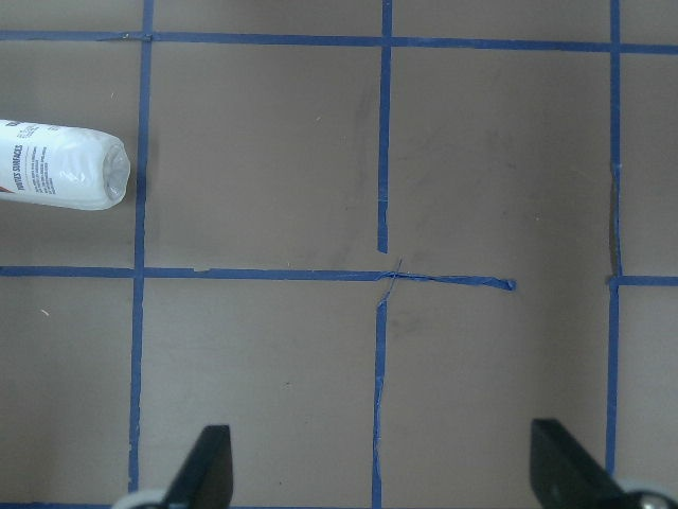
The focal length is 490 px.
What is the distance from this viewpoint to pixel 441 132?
0.500 meters

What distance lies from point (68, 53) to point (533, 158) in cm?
48.2

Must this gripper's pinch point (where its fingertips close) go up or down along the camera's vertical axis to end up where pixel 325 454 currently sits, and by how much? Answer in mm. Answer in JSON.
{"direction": "down", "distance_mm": 143}

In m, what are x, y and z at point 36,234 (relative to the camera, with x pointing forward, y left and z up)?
(0.493, 0.305, 0.022)

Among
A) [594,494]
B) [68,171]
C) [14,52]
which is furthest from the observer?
[14,52]

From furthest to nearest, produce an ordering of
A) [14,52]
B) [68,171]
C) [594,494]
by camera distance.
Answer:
[14,52], [68,171], [594,494]

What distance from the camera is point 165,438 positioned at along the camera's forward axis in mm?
495

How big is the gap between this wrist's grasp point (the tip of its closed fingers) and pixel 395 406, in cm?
35.5

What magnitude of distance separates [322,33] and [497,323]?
344mm

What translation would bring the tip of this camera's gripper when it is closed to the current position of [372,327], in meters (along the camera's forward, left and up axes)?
(0.339, -0.020, -0.014)

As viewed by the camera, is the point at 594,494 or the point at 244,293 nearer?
the point at 594,494

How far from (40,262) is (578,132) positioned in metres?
0.561

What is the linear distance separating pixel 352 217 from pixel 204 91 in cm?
19.5

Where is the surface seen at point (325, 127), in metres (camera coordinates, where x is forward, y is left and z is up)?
(0.498, 0.015, 0.130)

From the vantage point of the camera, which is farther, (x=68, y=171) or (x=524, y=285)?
(x=524, y=285)

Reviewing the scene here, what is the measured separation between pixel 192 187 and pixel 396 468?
1.154ft

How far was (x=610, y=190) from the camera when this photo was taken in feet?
1.650

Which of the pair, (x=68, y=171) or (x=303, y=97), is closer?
(x=68, y=171)

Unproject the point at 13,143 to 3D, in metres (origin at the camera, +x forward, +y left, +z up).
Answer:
(0.420, 0.281, 0.097)

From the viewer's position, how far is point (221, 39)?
19.51 inches

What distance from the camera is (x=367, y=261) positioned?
19.64 inches

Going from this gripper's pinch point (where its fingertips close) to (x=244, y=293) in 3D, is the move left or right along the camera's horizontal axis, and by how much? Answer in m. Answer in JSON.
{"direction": "left", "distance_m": 0.109}

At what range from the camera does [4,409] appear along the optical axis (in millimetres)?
492

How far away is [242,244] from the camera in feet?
1.630

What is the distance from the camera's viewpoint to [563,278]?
502 mm

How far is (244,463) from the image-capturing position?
0.497 metres

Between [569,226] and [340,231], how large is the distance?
0.234 m
